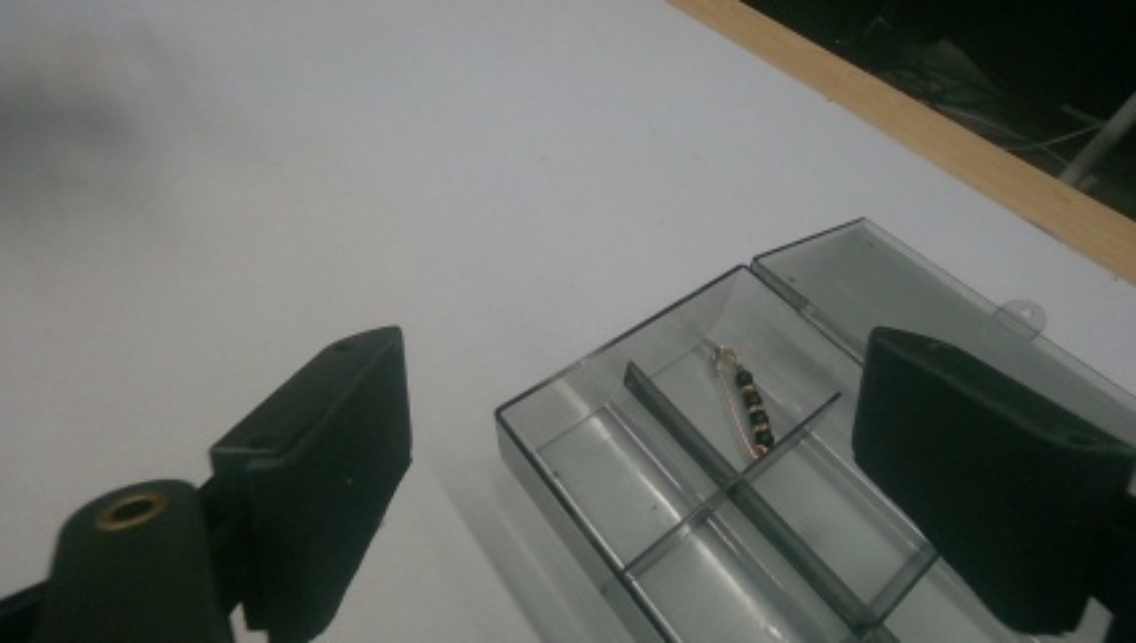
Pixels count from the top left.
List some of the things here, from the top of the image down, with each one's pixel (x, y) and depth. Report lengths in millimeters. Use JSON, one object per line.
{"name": "beaded bracelet", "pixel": [759, 438], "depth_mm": 236}
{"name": "clear plastic compartment box", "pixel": [633, 454], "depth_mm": 232}

